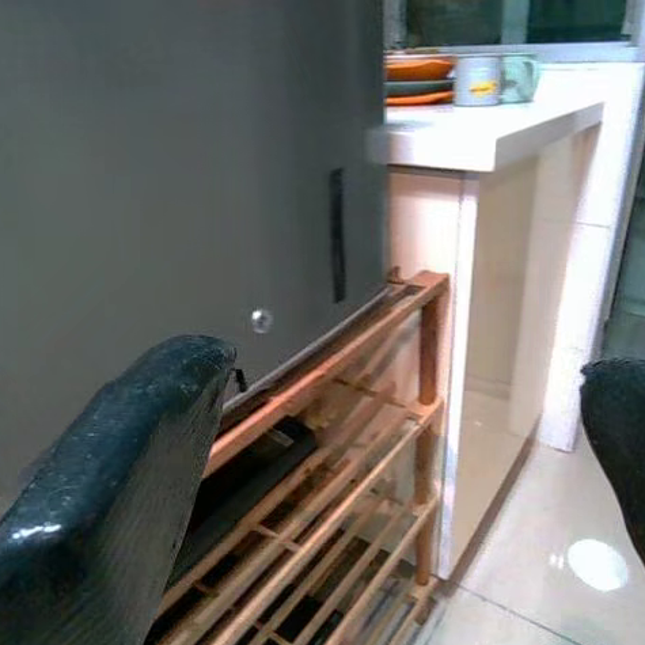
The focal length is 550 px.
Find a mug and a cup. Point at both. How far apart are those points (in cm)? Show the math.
Mug: pixel (520, 68), depth ≈ 91.6 cm
Cup: pixel (478, 74), depth ≈ 91.2 cm
Gap across the image ≈ 7.2 cm
Depth gap = 91.6 - 91.2 = 0.4 cm
Distance = √(gap across the image² + depth gap²) = √(7.2² + 0.4²) = 7.2 cm
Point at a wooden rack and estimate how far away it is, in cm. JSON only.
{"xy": [227, 603], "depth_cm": 46.1}
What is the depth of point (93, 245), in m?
0.310
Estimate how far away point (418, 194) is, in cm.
63.0
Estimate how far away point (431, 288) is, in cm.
63.5
